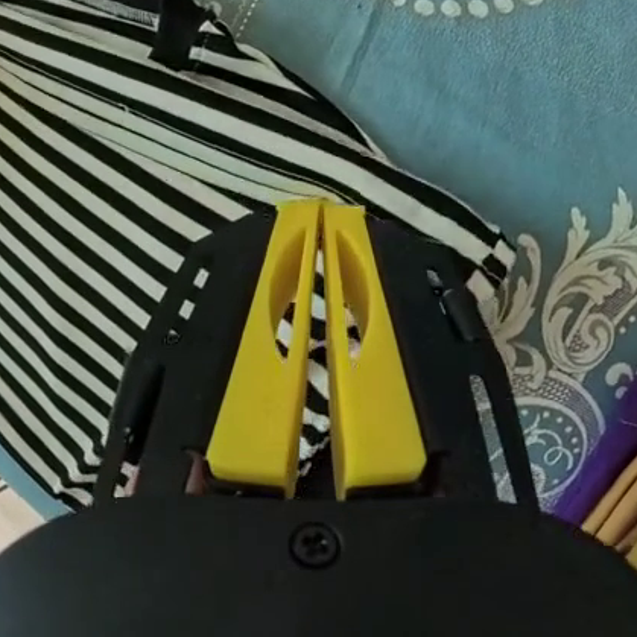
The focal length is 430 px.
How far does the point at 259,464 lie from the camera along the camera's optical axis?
66 millimetres

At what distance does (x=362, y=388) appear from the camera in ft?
0.249

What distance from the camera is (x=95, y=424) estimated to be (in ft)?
0.880

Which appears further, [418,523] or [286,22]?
[286,22]

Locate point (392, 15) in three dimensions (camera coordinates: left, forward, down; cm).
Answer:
(-4.2, 19.0, -16.3)

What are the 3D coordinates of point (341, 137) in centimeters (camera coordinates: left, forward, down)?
(-1.2, 19.9, -9.0)

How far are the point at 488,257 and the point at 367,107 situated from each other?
3.98 inches

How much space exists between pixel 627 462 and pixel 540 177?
165mm

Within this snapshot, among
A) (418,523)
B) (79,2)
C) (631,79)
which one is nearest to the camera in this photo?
(418,523)

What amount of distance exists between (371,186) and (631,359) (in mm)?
176

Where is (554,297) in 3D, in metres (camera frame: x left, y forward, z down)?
(-0.124, 0.206, -0.006)

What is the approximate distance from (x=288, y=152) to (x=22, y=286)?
21.9 cm

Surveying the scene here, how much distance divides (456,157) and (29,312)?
299 mm

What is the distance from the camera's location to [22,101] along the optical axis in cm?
23.7

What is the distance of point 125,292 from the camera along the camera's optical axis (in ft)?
0.811

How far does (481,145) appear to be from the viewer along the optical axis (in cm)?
19.7

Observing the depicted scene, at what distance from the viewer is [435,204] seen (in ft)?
0.630

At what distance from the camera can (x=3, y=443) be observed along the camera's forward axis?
0.281 meters

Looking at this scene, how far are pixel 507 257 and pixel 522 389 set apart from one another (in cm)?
7.8

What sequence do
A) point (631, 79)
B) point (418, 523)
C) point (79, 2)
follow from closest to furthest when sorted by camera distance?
point (418, 523)
point (631, 79)
point (79, 2)

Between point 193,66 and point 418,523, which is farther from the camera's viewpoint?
point 193,66

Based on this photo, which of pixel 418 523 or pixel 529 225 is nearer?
pixel 418 523

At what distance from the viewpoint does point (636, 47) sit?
16.5 cm
